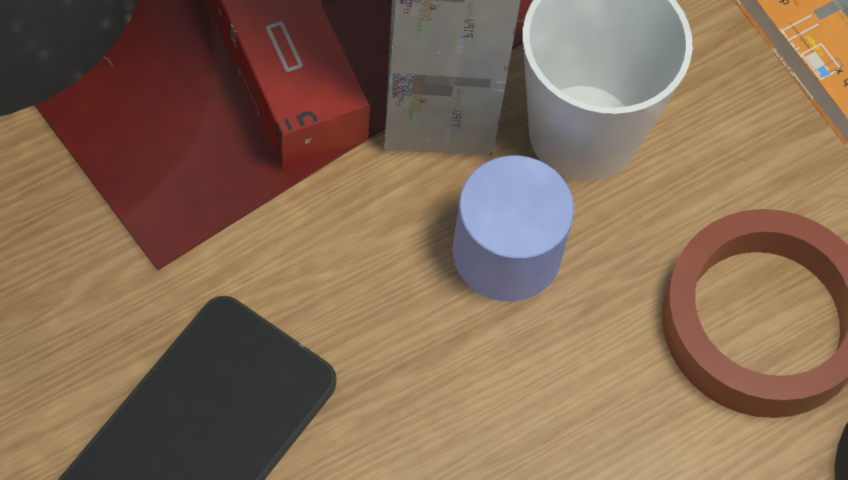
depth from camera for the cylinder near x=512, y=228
1.001 metres, roughly.
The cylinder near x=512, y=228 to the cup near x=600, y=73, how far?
0.123 metres
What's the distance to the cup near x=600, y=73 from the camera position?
Roughly 1.081 metres.
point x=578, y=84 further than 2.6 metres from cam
no
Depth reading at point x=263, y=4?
It's roughly 1.060 metres from the lens.
